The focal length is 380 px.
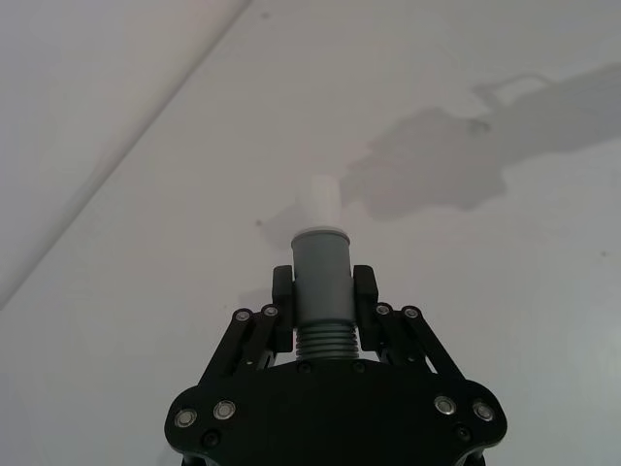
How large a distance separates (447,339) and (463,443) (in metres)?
0.151

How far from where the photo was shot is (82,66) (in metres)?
0.305

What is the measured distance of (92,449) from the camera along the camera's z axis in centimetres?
23.9

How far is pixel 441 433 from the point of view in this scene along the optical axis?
0.308ft

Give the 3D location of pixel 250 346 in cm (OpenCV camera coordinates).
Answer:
(-2.1, 4.0, 13.6)

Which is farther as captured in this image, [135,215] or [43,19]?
[135,215]

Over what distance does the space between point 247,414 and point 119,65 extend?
34.6cm

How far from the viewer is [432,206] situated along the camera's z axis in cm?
28.7

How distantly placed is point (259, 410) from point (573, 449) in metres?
0.185

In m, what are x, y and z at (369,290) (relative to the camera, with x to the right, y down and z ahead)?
(0.025, 0.023, 0.159)

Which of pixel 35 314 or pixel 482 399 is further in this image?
pixel 35 314

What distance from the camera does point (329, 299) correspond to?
156 millimetres

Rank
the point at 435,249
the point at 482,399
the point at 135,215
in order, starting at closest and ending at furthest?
the point at 482,399
the point at 435,249
the point at 135,215

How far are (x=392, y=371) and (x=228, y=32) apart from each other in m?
0.470

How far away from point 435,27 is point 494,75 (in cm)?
8.7

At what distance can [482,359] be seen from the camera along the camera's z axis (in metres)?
0.224

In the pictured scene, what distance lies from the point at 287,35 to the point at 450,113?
0.220 metres

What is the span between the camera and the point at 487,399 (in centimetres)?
10.4

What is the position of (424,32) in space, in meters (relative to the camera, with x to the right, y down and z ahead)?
(0.114, -0.201, 0.376)

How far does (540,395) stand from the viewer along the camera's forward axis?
208mm

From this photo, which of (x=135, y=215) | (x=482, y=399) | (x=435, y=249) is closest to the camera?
(x=482, y=399)

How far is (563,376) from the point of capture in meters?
0.211
